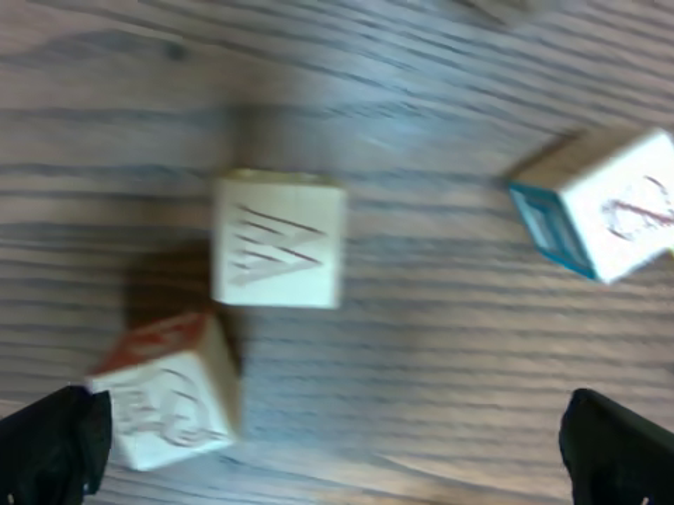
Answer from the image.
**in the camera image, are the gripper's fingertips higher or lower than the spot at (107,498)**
The gripper's fingertips are higher in the camera image.

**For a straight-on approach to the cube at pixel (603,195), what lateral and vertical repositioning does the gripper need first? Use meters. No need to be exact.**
You point straight at the cube at pixel (603,195) after moving 0.07 meters right and 0.04 meters up.

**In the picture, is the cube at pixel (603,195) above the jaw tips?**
Yes.

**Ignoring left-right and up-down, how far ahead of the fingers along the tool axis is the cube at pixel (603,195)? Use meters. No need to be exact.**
The along-axis distance from the fingertips to the cube at pixel (603,195) works out to 0.04 meters.

